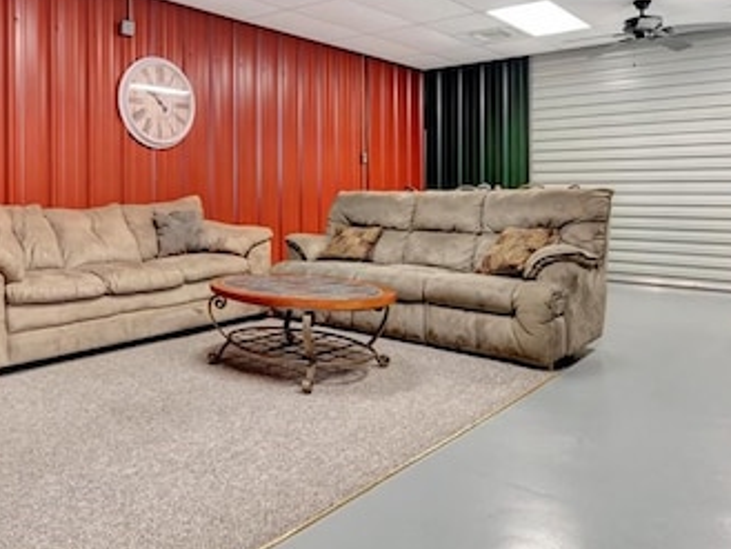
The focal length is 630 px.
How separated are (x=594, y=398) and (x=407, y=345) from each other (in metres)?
1.31

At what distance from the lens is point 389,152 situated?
27.5 feet

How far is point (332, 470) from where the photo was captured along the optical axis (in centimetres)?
255

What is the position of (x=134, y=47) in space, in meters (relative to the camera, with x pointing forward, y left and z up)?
(5.02, 1.99, 1.95)

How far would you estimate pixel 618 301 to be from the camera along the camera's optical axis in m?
6.65

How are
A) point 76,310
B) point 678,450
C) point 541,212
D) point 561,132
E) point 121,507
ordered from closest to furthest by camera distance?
point 121,507
point 678,450
point 76,310
point 541,212
point 561,132

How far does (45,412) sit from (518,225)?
3.39 m

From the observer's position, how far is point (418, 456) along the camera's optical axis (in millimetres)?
2705

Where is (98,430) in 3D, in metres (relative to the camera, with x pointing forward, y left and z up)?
(2.82, 1.20, -0.68)

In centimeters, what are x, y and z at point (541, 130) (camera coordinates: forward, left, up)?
(816, -220, 189)

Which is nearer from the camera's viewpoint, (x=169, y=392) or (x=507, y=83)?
(x=169, y=392)

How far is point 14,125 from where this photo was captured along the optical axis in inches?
169

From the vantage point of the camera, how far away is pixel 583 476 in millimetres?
2602

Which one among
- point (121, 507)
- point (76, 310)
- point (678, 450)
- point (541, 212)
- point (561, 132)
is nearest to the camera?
point (121, 507)

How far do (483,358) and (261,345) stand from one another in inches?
56.2

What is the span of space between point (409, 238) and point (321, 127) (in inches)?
96.7

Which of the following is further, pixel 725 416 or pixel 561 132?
pixel 561 132

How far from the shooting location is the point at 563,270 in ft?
13.4

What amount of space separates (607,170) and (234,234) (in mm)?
4837

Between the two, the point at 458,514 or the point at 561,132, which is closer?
the point at 458,514

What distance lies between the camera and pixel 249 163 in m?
6.26

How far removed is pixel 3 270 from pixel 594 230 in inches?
149

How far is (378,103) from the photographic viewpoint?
26.4ft
